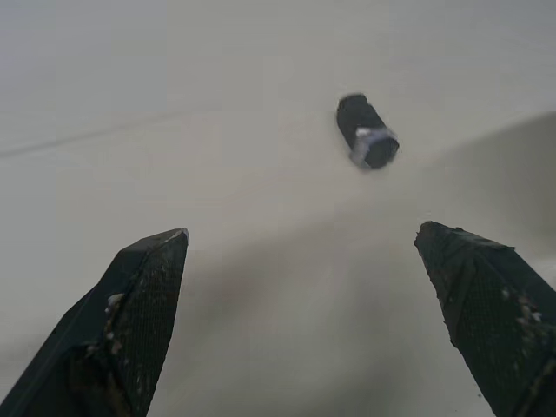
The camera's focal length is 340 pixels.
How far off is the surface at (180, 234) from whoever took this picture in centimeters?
9.4

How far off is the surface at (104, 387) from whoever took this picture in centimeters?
5.8

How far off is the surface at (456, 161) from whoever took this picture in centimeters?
17.4

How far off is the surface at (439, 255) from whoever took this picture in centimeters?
8.8

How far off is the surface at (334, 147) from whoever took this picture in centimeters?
17.7

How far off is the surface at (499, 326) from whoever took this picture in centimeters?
6.7

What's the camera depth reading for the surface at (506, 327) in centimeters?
6.5

